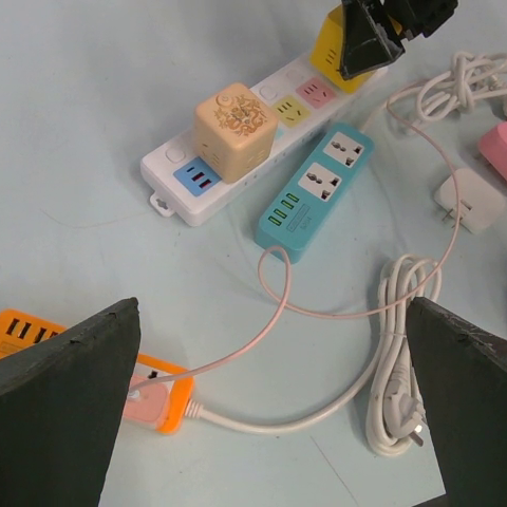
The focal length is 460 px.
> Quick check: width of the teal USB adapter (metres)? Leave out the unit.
0.049
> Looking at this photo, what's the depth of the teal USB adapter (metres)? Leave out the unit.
0.422
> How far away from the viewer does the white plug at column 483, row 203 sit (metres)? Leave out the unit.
0.480
